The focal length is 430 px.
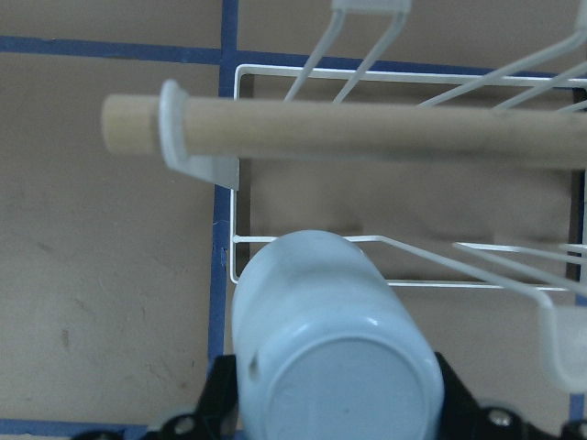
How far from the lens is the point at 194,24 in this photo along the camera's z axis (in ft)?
0.862

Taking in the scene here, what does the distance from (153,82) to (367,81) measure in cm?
13.2

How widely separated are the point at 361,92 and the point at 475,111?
180 millimetres

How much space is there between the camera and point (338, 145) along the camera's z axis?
0.308 feet

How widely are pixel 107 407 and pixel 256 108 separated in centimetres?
25.1

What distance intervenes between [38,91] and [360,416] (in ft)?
0.860

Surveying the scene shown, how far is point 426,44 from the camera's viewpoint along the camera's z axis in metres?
0.268

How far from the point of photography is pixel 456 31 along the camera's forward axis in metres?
0.268

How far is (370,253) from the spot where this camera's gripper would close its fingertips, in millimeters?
121

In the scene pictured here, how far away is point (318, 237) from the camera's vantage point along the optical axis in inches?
7.96

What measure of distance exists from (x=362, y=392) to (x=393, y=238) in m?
0.157

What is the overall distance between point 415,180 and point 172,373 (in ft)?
0.641

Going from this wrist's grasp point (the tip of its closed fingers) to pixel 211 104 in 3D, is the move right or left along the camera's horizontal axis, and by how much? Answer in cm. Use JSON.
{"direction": "left", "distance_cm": 3.0}

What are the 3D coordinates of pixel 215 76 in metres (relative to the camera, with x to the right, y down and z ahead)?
(-0.050, -0.089, 0.264)

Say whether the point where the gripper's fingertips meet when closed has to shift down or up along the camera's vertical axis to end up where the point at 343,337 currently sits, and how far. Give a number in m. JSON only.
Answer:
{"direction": "up", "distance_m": 0.024}

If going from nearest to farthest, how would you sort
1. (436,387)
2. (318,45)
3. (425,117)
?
1. (425,117)
2. (436,387)
3. (318,45)

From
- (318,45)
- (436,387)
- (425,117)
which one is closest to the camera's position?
(425,117)

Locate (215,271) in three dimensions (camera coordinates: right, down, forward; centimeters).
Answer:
(-5.0, 3.2, 26.8)

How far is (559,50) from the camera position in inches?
10.63

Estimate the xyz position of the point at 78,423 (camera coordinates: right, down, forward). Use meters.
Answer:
(-0.137, 0.128, 0.268)

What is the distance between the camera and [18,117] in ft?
0.856

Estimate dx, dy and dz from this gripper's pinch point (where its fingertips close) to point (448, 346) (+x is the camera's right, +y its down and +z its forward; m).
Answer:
(0.087, 0.023, 0.113)

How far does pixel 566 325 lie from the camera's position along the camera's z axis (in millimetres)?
116

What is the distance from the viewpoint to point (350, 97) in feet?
0.875

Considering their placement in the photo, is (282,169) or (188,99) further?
(282,169)

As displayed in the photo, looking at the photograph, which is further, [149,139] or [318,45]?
[318,45]

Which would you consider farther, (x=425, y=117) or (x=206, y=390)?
(x=206, y=390)
